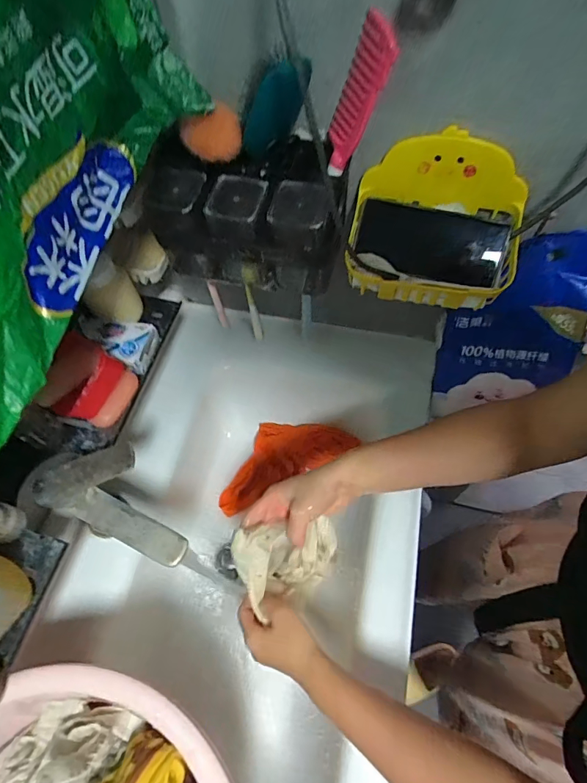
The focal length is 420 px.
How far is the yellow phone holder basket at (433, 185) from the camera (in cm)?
48.9
